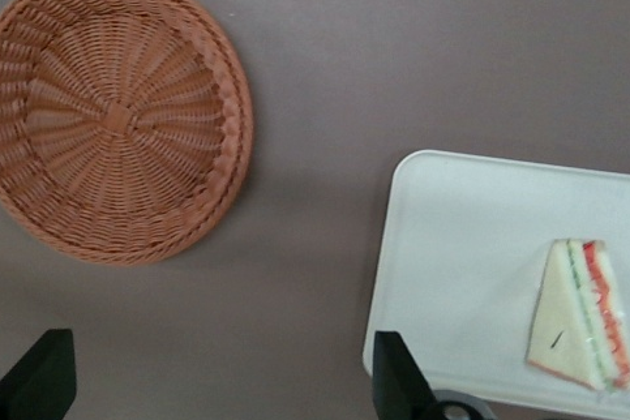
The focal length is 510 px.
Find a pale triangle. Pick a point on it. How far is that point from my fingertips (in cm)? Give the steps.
Where the fingertips would meet: at (228, 335), depth ≈ 16.3 cm
Pale triangle: at (579, 316), depth ≈ 47.2 cm
Forward = object depth − fingertip depth = 47.2 − 16.3 = 30.9 cm
Right of the fingertips ≈ 30.7 cm
Down from the fingertips ≈ 8.1 cm
Distance = √(forward² + right² + down²) = √(30.9² + 30.7² + 8.1²) = 44.3 cm
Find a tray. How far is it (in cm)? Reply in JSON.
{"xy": [471, 260], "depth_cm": 53.5}
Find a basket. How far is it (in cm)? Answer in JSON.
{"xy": [111, 112], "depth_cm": 53.2}
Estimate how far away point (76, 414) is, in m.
0.623
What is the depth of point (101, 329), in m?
0.597
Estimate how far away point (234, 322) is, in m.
0.578
